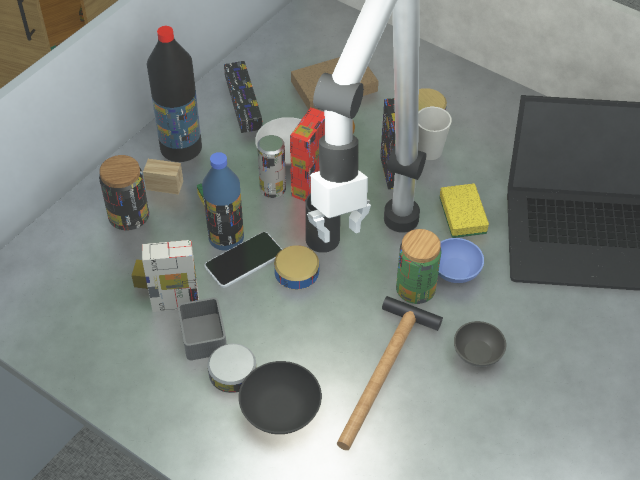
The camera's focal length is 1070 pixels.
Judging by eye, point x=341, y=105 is 5.0 feet from the camera.
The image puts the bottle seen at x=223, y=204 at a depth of 6.5 feet.
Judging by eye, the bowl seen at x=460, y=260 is 6.7 feet from the camera.
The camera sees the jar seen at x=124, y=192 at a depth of 6.6 feet.
